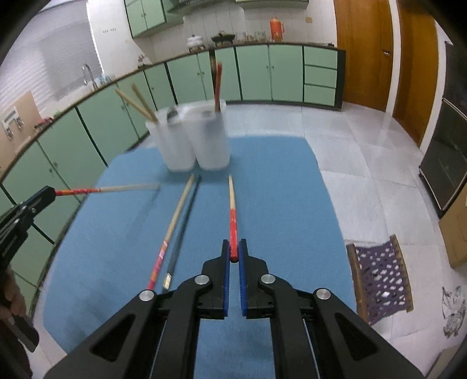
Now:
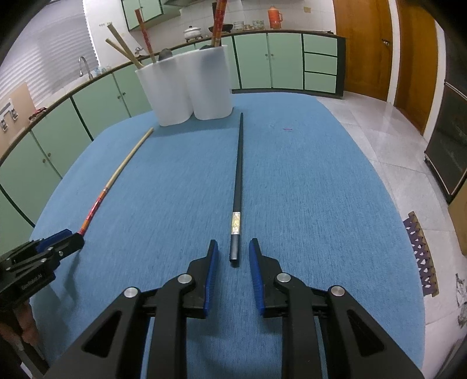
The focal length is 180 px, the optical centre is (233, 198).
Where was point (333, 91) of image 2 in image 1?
[332, 104]
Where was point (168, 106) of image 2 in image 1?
[176, 157]
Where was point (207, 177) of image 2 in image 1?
[210, 232]
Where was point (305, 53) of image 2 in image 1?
[305, 66]
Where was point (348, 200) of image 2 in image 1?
[303, 254]
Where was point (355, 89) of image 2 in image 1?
[353, 100]
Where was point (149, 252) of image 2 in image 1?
[175, 283]
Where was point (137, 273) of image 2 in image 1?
hidden
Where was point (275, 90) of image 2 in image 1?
[276, 103]
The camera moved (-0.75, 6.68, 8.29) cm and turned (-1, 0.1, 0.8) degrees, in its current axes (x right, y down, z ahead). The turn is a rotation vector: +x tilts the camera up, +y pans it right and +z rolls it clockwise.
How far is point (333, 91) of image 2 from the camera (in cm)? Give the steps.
In image 1: (332, 104)
Lens distortion: too large to triangulate
Depth ≈ 148.9 cm
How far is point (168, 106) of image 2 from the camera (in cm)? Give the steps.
In image 1: (176, 157)
Lens distortion: too large to triangulate
Depth ≈ 25.6 cm
